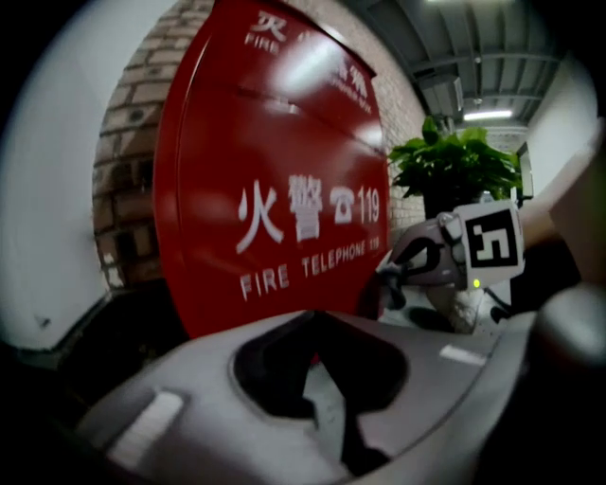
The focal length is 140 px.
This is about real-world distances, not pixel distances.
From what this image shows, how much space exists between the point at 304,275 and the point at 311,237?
0.041m

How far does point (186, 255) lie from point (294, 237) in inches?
3.53

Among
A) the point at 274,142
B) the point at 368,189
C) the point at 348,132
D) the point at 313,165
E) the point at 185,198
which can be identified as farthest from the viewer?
the point at 368,189

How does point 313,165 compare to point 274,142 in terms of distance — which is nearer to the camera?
point 274,142

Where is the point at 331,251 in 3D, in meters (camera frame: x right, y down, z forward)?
(0.028, 0.013, 0.170)

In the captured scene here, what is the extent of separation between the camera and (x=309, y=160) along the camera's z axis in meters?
0.135

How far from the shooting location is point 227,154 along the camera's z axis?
8.9 centimetres

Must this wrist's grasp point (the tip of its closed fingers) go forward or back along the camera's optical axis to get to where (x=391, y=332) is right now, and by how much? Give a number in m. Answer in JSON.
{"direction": "back", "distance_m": 0.051}

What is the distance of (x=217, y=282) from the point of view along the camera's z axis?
0.095m

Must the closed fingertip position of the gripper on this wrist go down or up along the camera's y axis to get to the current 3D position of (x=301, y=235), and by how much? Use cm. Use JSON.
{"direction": "up", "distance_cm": 5.8}

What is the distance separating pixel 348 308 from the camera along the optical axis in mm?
208

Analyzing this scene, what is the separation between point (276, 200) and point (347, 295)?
6.53 inches

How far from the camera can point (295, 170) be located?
0.418 ft

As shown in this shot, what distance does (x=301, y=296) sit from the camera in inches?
5.78

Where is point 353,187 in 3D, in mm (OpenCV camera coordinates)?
(62, -73, 185)

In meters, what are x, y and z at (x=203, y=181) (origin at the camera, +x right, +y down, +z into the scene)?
(-0.073, -0.041, 0.082)

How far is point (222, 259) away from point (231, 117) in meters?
0.111

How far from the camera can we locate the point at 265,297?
0.397 ft

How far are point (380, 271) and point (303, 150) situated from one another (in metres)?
0.199

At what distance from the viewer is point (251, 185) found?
0.104 metres

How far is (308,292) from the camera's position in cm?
15.2

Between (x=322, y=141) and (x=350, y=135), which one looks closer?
(x=322, y=141)

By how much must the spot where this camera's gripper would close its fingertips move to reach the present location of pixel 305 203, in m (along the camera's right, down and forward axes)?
(-0.011, -0.090, 0.028)

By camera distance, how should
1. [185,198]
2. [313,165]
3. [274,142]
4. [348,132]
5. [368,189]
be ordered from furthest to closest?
[368,189]
[348,132]
[313,165]
[274,142]
[185,198]

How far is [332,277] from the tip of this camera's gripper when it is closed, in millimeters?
70

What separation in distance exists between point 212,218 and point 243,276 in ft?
0.165

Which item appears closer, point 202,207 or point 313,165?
point 202,207
